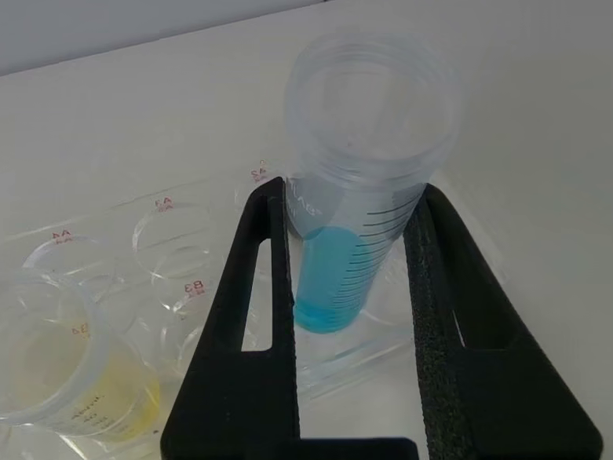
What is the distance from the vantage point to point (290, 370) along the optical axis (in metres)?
0.077

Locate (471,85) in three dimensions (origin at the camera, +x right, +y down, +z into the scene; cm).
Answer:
(11.2, -9.8, 34.0)

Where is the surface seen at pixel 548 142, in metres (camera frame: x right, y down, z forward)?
(0.152, -0.055, 0.316)

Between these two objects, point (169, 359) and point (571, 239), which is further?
point (571, 239)

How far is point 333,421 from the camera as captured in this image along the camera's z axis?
0.721 ft

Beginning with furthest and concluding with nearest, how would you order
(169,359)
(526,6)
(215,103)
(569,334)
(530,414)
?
(526,6), (215,103), (569,334), (169,359), (530,414)

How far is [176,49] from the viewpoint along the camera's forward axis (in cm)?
33.9

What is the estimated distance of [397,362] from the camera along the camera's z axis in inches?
9.26

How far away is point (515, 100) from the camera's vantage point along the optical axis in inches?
13.19

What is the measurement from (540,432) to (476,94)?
0.306m

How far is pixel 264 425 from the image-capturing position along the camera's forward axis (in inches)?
2.74

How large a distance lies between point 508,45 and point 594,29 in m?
0.079

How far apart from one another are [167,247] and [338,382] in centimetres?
10.8

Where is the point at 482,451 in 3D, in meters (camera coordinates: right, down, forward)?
(0.022, 0.028, 0.064)

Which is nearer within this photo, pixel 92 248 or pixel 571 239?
pixel 92 248

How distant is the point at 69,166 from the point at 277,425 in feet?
0.844

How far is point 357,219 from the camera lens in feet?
0.355

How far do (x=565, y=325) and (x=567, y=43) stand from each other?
232 millimetres

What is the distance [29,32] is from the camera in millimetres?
304

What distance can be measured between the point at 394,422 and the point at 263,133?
0.579 ft

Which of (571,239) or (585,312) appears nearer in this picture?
(585,312)

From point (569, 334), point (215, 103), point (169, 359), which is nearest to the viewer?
point (169, 359)

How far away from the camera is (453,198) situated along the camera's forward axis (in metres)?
0.288
